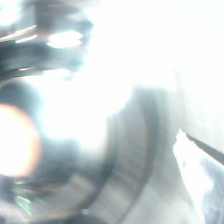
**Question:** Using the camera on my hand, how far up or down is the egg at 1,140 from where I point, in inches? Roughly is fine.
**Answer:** 3 down

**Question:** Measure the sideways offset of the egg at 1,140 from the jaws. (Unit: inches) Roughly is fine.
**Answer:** 3 left

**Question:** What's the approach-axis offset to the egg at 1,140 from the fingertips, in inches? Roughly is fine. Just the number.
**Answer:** 5

